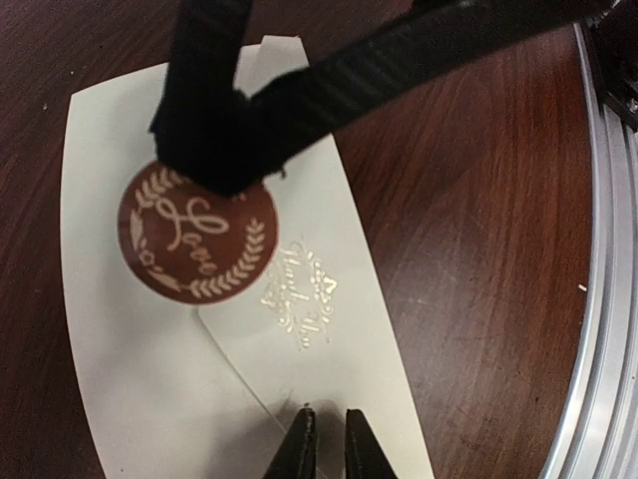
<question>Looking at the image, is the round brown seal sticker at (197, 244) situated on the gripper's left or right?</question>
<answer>left</answer>
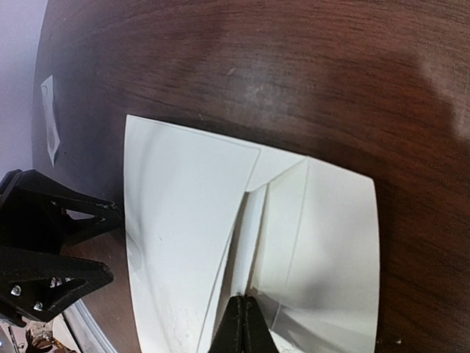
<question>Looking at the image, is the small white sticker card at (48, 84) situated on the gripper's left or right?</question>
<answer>left</answer>
